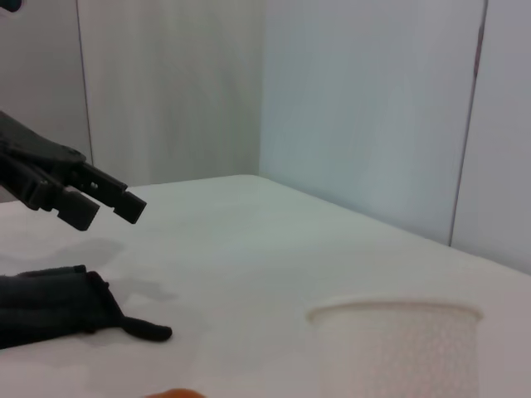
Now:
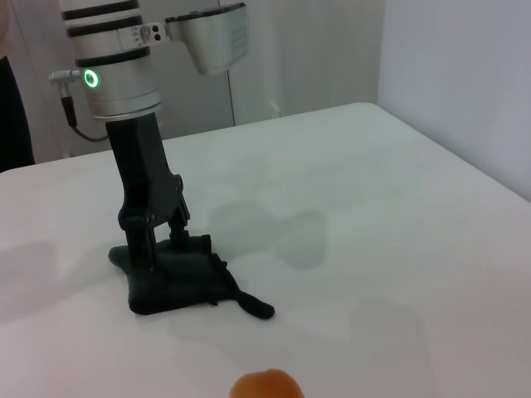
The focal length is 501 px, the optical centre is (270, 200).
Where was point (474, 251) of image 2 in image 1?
[379, 269]
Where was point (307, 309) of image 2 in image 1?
[212, 328]
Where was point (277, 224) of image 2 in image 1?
[166, 260]
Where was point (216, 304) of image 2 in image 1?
[93, 333]
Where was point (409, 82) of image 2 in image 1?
[288, 147]
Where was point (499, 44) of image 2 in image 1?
[370, 92]
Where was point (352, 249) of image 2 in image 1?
[254, 275]
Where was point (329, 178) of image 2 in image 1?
[220, 224]
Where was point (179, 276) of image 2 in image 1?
[43, 303]
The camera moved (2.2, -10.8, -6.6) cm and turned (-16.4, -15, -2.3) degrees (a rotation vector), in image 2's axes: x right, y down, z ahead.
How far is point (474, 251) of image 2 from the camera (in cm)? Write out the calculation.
Match in image 1: (379, 269)
Lens distortion: small
With the camera's turn undone = (379, 269) rotated by (16.4, 15, 2.3) degrees = (529, 131)
Shift in y = 131 − 251 = -120 px
Pixels from centre = 131 − 200 = -69 px
Depth = (focal length × move down − pixels from centre × move ahead) ÷ shift = (501 × (-10.8) − (-69) × (-6.6)) ÷ (-120) = (-5410.8 − 455.4) ÷ (-120) = -5866.2 ÷ (-120) = 48.9 cm
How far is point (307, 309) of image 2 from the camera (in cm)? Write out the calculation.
Match in image 1: (212, 328)
Lens distortion: small
With the camera's turn undone = (212, 328) rotated by (16.4, 15, 2.3) degrees = (342, 182)
Shift in y = 182 − 309 = -127 px
Pixels from centre = 182 − 200 = -18 px
Depth = (focal length × move down − pixels from centre × move ahead) ÷ shift = (501 × (-10.8) − (-18) × (-6.6)) ÷ (-127) = (-5410.8 − 118.8) ÷ (-127) = -5529.6 ÷ (-127) = 43.5 cm
